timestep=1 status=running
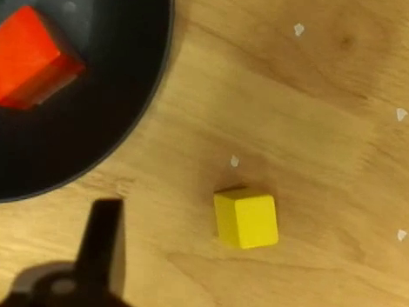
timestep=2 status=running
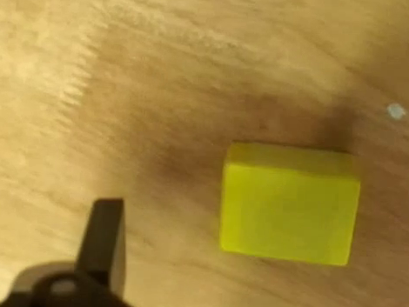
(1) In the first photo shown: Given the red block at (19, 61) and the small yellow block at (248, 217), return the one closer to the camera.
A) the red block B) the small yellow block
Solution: A) the red block
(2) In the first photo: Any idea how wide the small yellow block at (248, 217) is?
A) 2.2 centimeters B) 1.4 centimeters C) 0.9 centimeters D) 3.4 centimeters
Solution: D) 3.4 centimeters
